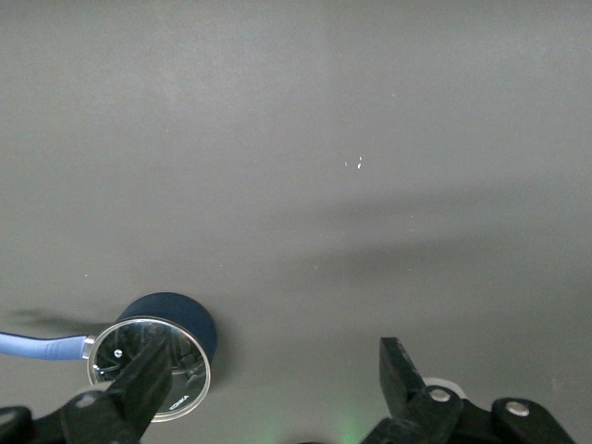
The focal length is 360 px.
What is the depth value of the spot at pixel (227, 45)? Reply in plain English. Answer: It's about 46.5 centimetres away.
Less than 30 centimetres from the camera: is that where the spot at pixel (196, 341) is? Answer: no
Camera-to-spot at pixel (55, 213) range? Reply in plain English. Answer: Around 52.3 centimetres.
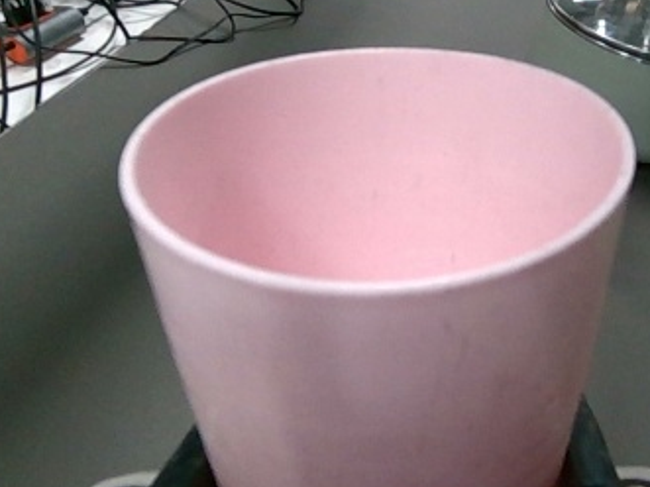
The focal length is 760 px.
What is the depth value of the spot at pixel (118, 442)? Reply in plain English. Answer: It's about 52.6 centimetres away.
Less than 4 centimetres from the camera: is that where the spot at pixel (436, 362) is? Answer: no
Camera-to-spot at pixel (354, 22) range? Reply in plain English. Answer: Around 99.9 centimetres.
